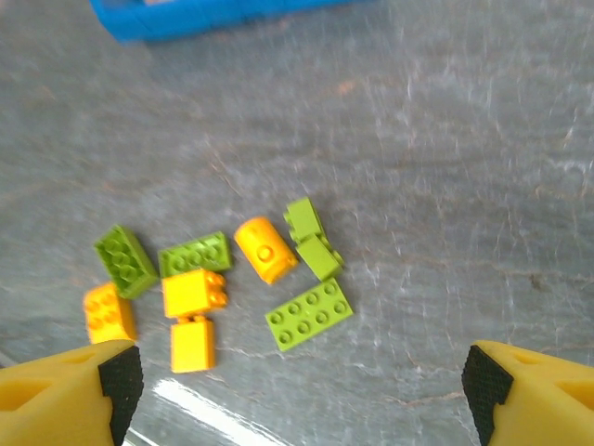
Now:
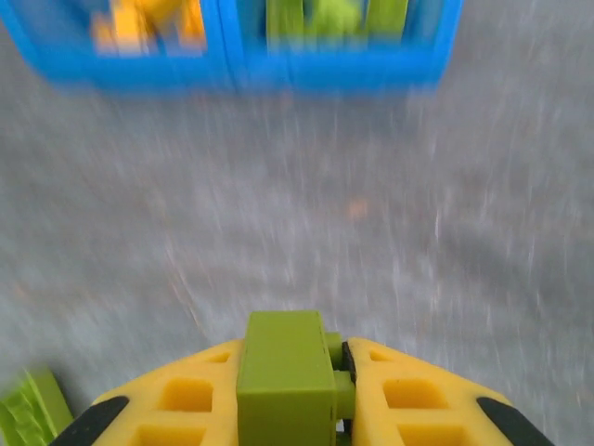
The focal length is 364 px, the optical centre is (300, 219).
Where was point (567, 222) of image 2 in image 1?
[519, 66]
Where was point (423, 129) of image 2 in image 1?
[393, 22]
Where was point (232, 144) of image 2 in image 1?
[246, 61]
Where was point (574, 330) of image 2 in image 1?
[530, 144]
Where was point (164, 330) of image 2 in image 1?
[208, 194]
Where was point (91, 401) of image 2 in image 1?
[161, 249]
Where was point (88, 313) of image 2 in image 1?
[154, 192]
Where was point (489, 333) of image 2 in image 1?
[458, 157]
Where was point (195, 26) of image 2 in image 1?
out of view
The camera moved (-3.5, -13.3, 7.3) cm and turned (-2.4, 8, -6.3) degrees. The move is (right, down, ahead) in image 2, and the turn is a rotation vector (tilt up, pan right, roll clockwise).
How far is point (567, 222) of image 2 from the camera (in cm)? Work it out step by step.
Match in image 1: (519, 66)
Lens distortion: small
Without the rotation = (519, 66) rotated by (2.4, -8, 6.3) degrees = (473, 81)
Parallax in y = 81 - 222 = -141 px
Pixels from centre = 81 - 219 = -138 px
Depth = (focal length * move down - pixels from centre * move ahead) / parallax = (364 * (-13.3) - (-138) * 7.3) / (-141) = (-4841.2 - (-1007.4)) / (-141) = -3833.8 / (-141) = 27.2 cm
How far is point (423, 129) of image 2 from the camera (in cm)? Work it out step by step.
Match in image 1: (393, 22)
Lens distortion: small
Without the rotation = (393, 22) rotated by (2.4, -8, 6.3) degrees = (363, 17)
Parallax in y = 17 - 129 = -112 px
Pixels from centre = 17 - 219 = -202 px
Depth = (focal length * move down - pixels from centre * move ahead) / parallax = (364 * (-13.3) - (-202) * 7.3) / (-112) = (-4841.2 - (-1474.6)) / (-112) = -3366.6 / (-112) = 30.1 cm
